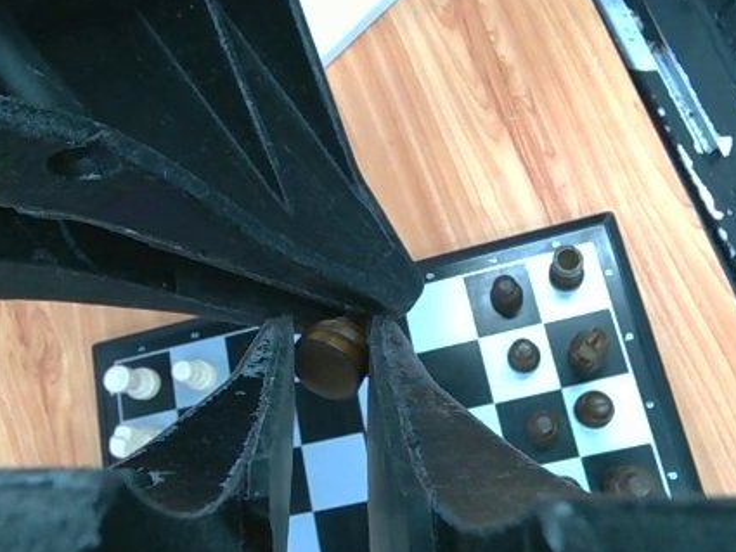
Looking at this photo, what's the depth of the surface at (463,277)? 0.375 metres
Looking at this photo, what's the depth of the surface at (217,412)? 0.096 metres
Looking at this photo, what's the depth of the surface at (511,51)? 0.415 metres
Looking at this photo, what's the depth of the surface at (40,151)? 0.089 metres
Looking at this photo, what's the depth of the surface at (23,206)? 0.098 metres
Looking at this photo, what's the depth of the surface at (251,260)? 0.125 metres
